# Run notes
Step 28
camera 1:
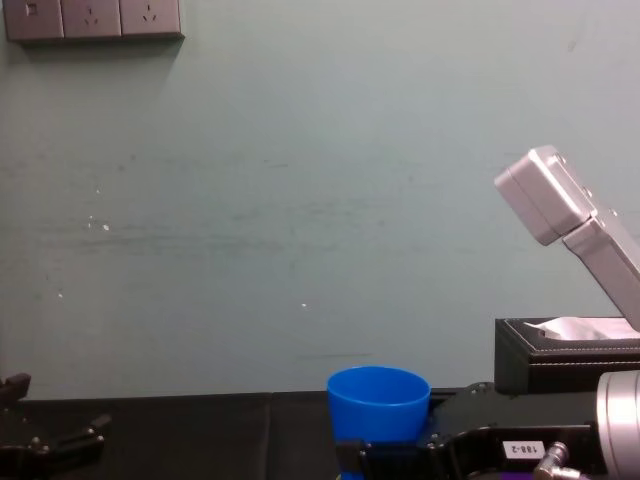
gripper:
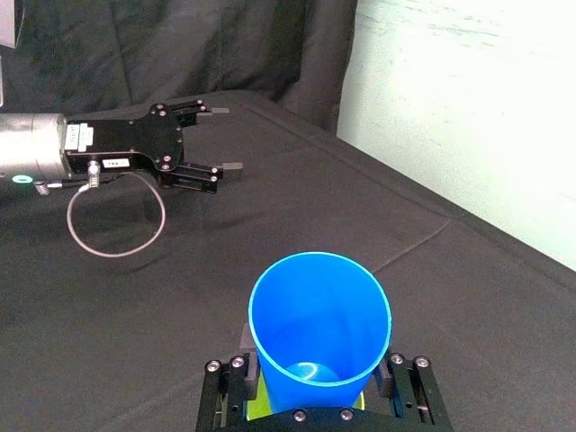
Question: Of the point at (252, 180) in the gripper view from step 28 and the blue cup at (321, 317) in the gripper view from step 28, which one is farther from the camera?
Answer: The point at (252, 180) in the gripper view from step 28

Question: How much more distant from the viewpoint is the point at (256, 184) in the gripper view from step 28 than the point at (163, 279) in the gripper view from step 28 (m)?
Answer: 0.146 m

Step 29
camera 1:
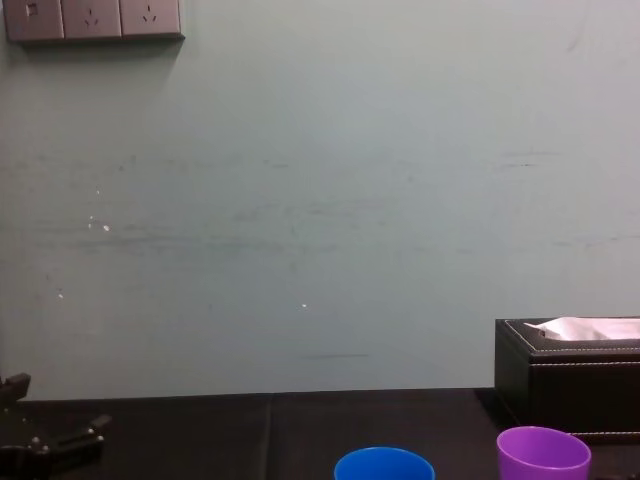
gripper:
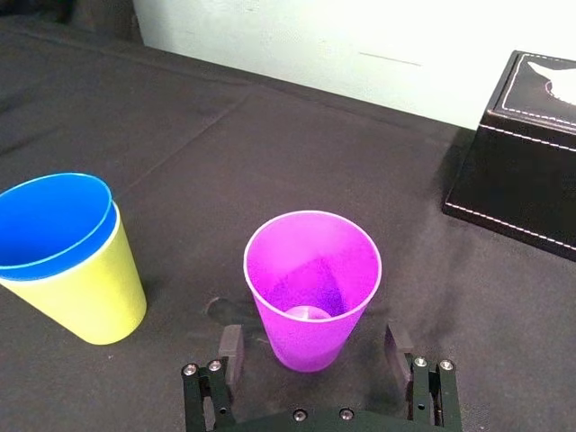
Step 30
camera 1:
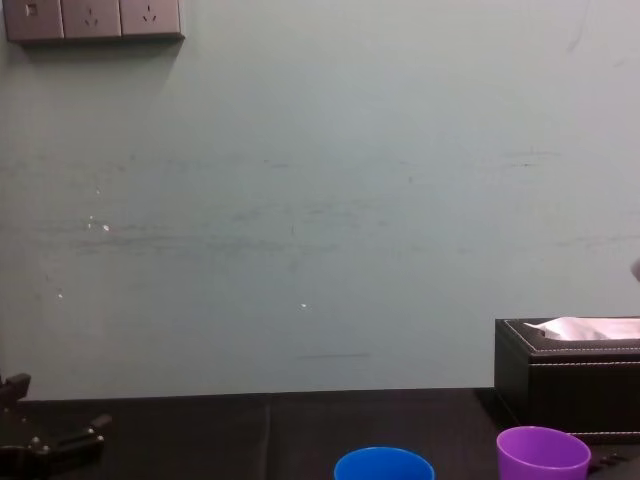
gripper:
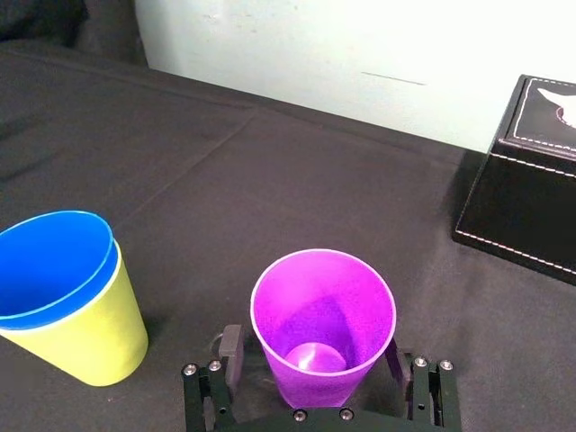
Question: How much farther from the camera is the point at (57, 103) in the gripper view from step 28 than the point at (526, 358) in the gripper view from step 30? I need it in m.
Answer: 0.438 m

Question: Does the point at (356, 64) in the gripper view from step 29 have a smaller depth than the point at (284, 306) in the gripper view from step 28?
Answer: No

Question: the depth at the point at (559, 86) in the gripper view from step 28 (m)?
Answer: 0.569 m

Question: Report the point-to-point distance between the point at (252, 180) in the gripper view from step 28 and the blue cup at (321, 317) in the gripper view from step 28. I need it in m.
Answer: 0.354 m

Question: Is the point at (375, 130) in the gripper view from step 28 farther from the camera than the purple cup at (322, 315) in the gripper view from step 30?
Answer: Yes

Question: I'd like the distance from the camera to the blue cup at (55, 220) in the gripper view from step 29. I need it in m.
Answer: 0.202 m

